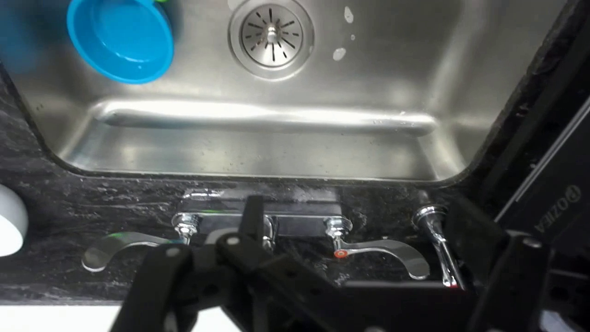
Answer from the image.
**Question:** please estimate depth for the surface at 569,153
No need to be exact. Reply in plain English.
**Answer:** The camera depth at the surface at 569,153 is 12 inches.

**Question:** How far does the camera sit from the bowl near 121,41? No need to be exact. Reply in plain English.
**Answer:** From the look of it, the bowl near 121,41 is 18 inches from the camera.

**Question:** Report the depth value at the surface at 413,140. No need to be exact. Reply in plain English.
**Answer:** Seen from the camera, the surface at 413,140 lies at a depth of 21 inches.

**Question:** depth from camera for the sink near 286,97
No need to be exact. Reply in plain English.
**Answer:** Measured from the camera, the sink near 286,97 is 20 inches away.

